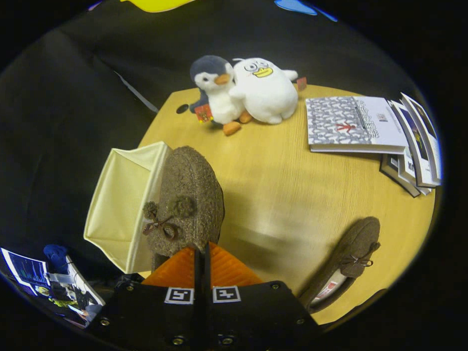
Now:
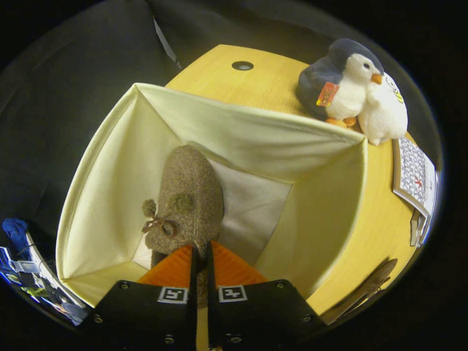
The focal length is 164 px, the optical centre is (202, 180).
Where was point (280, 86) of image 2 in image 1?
hidden
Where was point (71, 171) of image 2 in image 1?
hidden
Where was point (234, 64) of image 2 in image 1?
[177, 110]
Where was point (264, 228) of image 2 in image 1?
hidden
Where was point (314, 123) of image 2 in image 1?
[148, 146]
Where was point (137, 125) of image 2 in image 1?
[116, 164]
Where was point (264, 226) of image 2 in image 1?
hidden
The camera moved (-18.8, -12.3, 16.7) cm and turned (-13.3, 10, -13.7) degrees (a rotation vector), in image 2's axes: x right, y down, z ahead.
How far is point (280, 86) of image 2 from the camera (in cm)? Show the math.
In image 1: hidden, so can't triangulate
Estimated depth ≈ 27.8 cm
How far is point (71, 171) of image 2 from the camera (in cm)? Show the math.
In image 1: hidden, so can't triangulate
Estimated depth ≈ 56.1 cm
